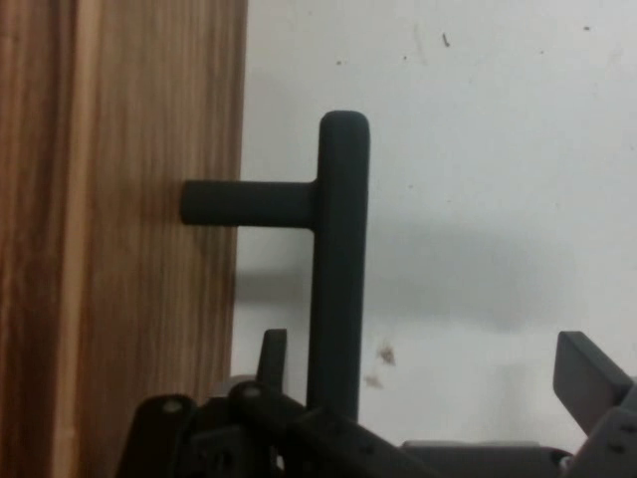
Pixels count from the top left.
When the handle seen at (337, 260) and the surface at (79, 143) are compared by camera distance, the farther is the handle seen at (337, 260).
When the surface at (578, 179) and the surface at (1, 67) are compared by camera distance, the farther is the surface at (578, 179).
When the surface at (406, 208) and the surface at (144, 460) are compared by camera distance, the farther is the surface at (406, 208).
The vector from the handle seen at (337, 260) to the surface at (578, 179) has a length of 12 cm.
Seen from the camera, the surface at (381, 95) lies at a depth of 24 cm.
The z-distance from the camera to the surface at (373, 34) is 25 cm.
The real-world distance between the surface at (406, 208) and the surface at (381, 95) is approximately 5 cm.
